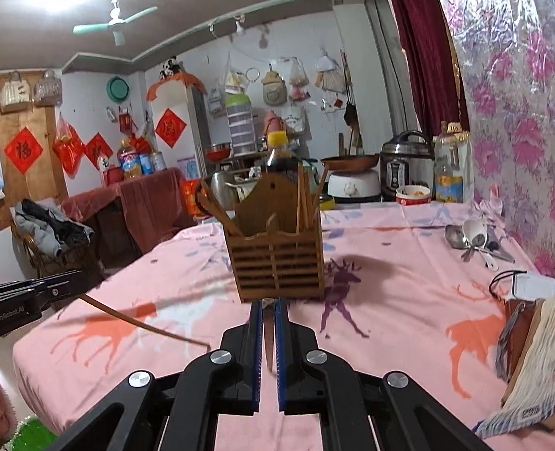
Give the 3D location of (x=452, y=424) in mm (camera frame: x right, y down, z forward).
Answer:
(48, 52, 42)

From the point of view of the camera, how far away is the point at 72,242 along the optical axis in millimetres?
1440

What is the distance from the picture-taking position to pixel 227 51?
7.971ft

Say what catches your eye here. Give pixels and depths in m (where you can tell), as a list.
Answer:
- notebook (520, 331)
- chopstick (143, 325)
- slatted wooden utensil holder (276, 261): 0.396 m
- green basin (30, 439)

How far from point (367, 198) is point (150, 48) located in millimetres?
2889

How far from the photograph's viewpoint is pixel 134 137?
279.6cm

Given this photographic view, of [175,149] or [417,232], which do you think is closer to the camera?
[417,232]

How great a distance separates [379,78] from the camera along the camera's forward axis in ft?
6.540

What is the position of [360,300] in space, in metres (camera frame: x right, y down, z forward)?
(0.126, 0.113, 0.371)

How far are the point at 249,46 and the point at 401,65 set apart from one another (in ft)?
5.215

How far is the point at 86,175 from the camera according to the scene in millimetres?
2190

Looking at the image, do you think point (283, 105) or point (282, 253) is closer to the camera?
point (282, 253)

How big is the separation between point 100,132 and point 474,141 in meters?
3.249

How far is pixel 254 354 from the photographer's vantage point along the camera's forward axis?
0.083 meters

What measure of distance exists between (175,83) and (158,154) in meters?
0.891

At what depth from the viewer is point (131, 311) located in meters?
0.416

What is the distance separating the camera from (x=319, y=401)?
0.064 m
